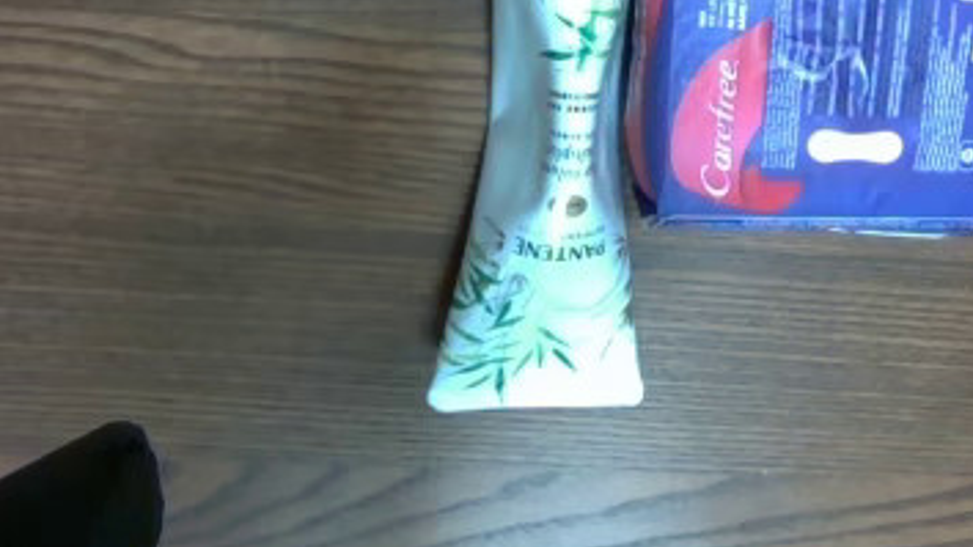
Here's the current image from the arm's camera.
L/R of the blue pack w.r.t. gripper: right
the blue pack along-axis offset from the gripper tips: 7.3 in
